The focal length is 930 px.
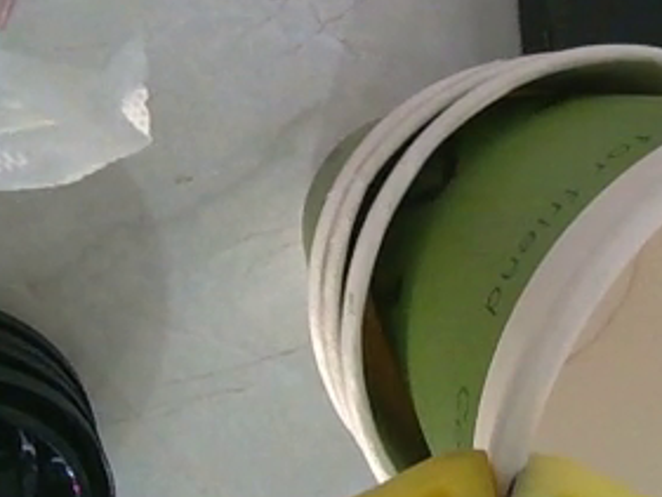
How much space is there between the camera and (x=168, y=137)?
27.1cm

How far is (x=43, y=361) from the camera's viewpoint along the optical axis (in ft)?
0.797

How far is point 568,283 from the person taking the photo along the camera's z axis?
8.5 centimetres

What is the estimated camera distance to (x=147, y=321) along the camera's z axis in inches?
10.97

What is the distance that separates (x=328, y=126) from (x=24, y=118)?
7.91 inches

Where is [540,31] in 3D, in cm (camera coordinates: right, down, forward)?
(6.0, -6.2, 25.8)

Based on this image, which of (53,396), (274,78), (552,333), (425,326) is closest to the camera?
(552,333)

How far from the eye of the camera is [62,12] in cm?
26.2

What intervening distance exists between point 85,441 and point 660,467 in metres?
0.136

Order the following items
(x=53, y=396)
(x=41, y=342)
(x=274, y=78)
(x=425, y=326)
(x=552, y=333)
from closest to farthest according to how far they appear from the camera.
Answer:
1. (x=552, y=333)
2. (x=425, y=326)
3. (x=53, y=396)
4. (x=41, y=342)
5. (x=274, y=78)

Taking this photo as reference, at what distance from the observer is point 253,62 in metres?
0.271

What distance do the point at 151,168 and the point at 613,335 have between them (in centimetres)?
15.2

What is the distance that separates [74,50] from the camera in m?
0.264

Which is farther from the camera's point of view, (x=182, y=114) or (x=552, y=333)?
(x=182, y=114)

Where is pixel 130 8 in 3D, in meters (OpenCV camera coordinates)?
(-0.055, -0.067, 0.264)

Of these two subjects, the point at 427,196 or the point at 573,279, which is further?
the point at 427,196

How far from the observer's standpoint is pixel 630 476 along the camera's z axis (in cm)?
15.1

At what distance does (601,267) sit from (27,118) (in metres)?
0.052

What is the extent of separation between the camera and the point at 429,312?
12.4 cm

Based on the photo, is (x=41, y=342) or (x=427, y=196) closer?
(x=427, y=196)

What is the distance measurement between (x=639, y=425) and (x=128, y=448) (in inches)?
6.68

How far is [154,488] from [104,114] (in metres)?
0.223

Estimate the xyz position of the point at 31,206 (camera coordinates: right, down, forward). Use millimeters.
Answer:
(-80, -12, 269)
